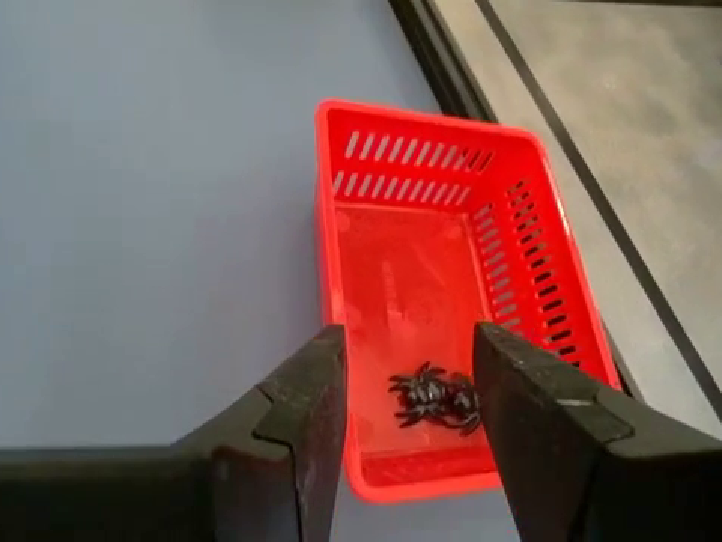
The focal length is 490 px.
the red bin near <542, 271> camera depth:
225 millimetres
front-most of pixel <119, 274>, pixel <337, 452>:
pixel <337, 452>
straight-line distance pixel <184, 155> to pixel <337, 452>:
188 millimetres
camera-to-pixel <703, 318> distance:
1545 millimetres
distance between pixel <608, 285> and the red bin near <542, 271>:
1402 millimetres
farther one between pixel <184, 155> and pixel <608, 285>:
pixel <608, 285>
